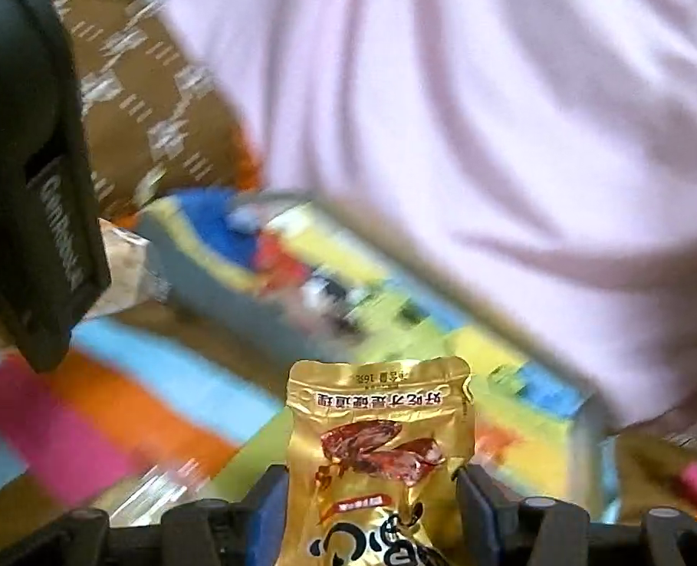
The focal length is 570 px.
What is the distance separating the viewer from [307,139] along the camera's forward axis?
0.563 m

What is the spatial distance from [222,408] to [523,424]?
265mm

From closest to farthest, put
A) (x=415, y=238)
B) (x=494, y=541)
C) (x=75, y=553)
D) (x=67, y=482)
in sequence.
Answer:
(x=75, y=553)
(x=494, y=541)
(x=67, y=482)
(x=415, y=238)

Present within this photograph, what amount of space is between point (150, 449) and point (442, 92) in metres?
0.455

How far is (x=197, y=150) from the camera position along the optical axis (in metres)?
0.454

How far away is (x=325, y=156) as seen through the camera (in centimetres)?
55.8

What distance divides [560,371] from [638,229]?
0.168 m

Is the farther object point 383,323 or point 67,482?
point 383,323

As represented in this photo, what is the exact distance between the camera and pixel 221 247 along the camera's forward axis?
439 millimetres

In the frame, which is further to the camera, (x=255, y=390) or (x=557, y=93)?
(x=557, y=93)

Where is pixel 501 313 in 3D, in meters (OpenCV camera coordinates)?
(0.143, 0.027, 0.520)

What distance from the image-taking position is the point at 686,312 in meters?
0.530

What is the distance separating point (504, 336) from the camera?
1.728 feet

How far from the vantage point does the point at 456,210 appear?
54.3 cm

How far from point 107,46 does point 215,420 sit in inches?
12.79

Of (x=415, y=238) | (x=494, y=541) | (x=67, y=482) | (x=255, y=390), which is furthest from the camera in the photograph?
(x=415, y=238)

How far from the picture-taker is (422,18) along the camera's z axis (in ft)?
1.875

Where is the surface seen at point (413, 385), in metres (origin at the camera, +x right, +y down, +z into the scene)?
(0.018, 0.028, 0.154)

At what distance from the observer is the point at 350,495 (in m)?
0.129

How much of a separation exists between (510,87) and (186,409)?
457 mm

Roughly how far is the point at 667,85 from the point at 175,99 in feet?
1.621

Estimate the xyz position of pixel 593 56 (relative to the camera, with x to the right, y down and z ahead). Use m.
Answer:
(0.255, -0.248, 0.533)

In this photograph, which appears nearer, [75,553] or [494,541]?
[75,553]
